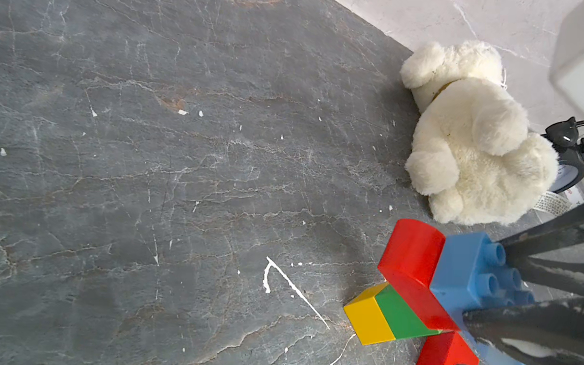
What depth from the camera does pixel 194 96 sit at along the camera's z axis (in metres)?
0.28

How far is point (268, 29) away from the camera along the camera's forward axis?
1.211 feet

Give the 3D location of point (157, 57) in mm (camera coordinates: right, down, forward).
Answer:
(-109, -95, 282)

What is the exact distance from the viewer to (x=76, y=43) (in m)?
0.25

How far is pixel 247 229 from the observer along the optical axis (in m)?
0.25

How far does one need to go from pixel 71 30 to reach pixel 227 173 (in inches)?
5.74

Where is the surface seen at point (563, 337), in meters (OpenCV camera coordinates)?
(0.090, 0.048, 0.098)

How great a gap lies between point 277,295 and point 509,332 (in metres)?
0.15

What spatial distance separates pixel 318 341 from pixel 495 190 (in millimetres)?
246

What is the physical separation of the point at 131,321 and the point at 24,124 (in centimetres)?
13.0

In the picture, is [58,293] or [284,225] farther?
[284,225]

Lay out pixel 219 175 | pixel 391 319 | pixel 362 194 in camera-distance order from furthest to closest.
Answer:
1. pixel 362 194
2. pixel 219 175
3. pixel 391 319

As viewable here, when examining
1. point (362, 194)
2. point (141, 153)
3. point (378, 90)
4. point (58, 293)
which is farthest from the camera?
point (378, 90)

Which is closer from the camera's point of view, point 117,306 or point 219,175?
point 117,306

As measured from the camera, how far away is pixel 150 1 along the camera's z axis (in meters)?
0.31

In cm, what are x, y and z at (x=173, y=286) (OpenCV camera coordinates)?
(-7.4, 6.2, 20.6)

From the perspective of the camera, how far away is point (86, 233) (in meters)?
0.20

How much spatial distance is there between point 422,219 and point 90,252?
308 mm

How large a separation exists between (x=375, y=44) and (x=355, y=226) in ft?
0.96

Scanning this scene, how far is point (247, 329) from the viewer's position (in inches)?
8.41

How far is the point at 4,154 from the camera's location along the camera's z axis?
199mm

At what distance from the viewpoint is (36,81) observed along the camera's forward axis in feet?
0.74

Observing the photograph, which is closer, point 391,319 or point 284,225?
point 391,319
